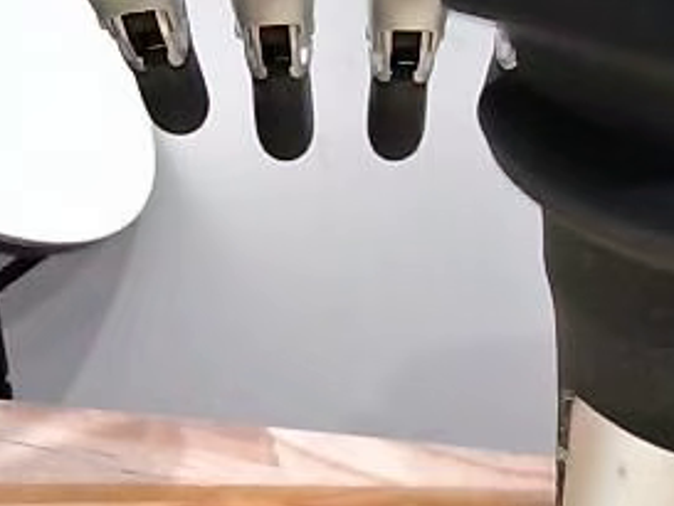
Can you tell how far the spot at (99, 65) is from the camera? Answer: 0.717 m
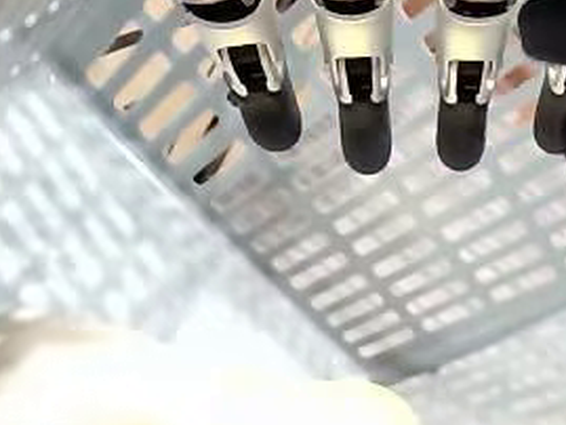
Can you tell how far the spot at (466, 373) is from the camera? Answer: 0.361 m
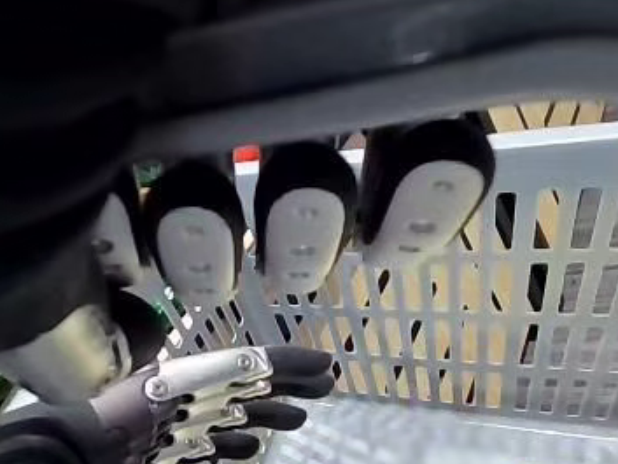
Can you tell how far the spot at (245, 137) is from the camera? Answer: 0.074 m
